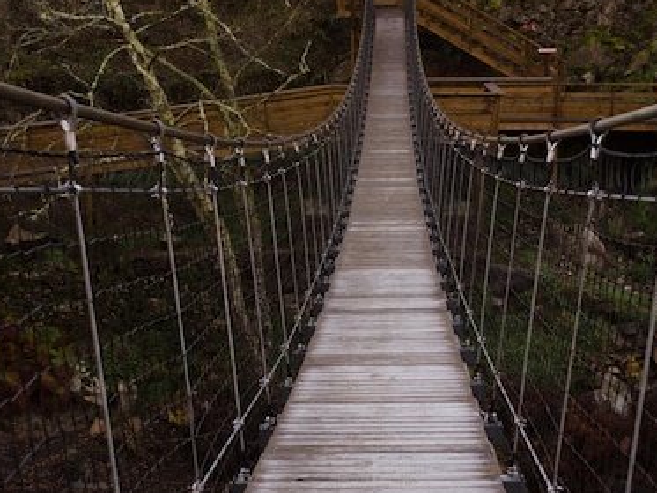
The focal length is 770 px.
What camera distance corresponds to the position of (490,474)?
6.94ft

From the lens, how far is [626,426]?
18.4 feet

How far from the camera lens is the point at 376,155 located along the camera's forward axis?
7842 mm

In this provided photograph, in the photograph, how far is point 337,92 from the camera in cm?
850

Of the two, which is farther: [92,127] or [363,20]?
[363,20]

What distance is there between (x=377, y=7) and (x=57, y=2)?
539cm

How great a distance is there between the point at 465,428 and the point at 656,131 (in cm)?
762

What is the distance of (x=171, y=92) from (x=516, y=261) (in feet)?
16.4

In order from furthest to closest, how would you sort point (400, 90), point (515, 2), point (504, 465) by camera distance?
1. point (515, 2)
2. point (400, 90)
3. point (504, 465)

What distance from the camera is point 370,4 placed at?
1235 centimetres

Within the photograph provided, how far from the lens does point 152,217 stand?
729 centimetres

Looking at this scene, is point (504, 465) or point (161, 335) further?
point (161, 335)

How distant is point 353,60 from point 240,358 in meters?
5.63

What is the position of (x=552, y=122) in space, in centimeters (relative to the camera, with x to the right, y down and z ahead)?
(257, -142, 877)

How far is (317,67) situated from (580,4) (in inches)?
168

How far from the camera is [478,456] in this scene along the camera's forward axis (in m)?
2.24

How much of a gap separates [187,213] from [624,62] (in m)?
6.39

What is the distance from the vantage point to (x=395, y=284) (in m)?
4.32

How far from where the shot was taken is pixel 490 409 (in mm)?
2580

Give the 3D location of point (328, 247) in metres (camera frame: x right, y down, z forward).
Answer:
(0.00, 0.01, 4.93)

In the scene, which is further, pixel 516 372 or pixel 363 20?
pixel 363 20

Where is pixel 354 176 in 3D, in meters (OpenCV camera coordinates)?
(0.24, -0.63, 7.05)

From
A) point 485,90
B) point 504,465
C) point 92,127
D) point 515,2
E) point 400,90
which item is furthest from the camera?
point 515,2
